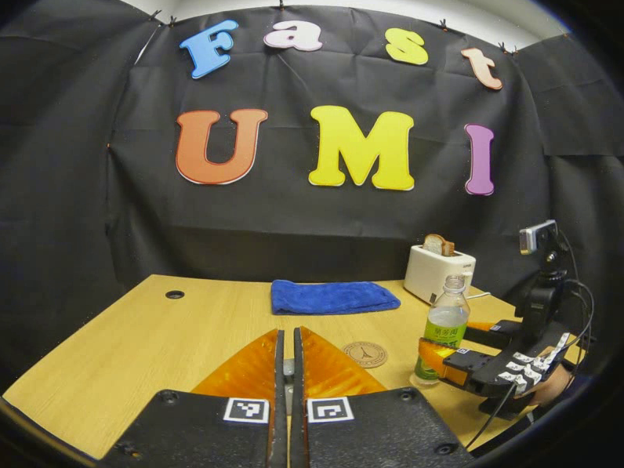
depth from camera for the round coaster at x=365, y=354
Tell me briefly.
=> Close to 408 millimeters.
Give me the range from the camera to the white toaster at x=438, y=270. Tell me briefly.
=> About 594 millimeters from the camera.
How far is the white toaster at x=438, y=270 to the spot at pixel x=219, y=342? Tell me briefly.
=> Around 552 millimeters, point to point.
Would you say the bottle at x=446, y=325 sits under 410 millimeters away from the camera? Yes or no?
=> yes
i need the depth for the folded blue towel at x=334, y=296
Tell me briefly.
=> Somewhere near 642 millimeters.
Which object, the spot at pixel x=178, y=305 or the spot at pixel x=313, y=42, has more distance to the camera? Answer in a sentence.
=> My answer is the spot at pixel x=313, y=42.
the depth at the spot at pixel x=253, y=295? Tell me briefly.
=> Roughly 659 millimeters from the viewpoint.
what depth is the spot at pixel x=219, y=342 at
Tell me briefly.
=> Estimated at 418 millimeters.
